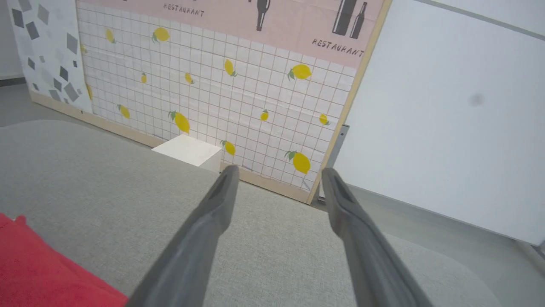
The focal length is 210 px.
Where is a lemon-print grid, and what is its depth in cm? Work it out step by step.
Pixel: (222, 103)
Opposite edges: (190, 135), (217, 32)
Size in the image = √((217 − 190)² + (135 − 32)²) = 106 px
Actual size ≈ 47.4 cm
Depth = focal length × actual size ÷ size in the image = 210 × 47.4 ÷ 106 = 93.9 cm
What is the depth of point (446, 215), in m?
1.014
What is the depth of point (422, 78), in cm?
80.0
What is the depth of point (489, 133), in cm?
81.3
